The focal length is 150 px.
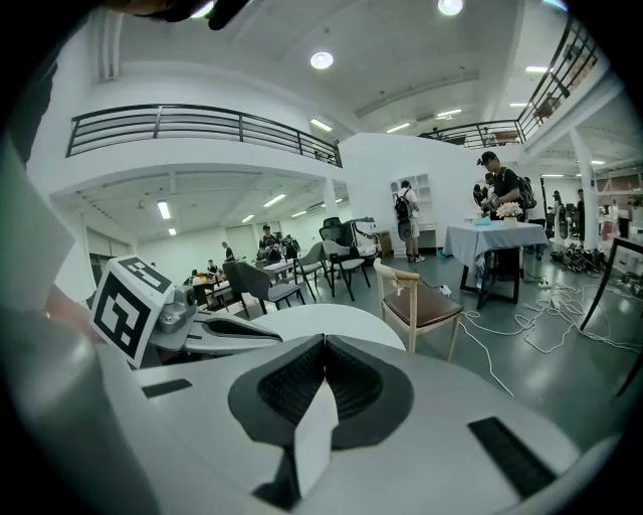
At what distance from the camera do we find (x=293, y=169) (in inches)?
120.75

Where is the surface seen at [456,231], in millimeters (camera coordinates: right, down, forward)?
(1350, -289, 1245)

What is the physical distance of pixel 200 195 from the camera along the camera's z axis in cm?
312.2

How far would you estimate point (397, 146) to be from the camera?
10.539 feet

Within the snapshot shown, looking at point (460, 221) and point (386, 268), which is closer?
point (386, 268)

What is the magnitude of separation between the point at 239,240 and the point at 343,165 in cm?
458.7

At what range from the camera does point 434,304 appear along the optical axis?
74.9 centimetres

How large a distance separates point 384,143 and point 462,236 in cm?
376.4

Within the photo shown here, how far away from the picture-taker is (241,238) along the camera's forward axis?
5378mm

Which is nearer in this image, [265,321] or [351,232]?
[265,321]

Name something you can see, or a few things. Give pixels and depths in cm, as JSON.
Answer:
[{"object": "brown seat", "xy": [427, 307], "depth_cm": 74.0}]

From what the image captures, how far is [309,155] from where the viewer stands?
3820 mm

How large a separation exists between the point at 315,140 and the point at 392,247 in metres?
3.900

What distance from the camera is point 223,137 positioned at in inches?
82.85

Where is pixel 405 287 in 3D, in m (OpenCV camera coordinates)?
(0.345, 0.114, 0.595)

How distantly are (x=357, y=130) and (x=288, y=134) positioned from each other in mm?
4369

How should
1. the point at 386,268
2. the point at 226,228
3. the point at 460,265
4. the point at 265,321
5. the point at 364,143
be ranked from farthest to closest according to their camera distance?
1. the point at 226,228
2. the point at 364,143
3. the point at 460,265
4. the point at 386,268
5. the point at 265,321

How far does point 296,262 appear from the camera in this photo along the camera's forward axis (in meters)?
2.212
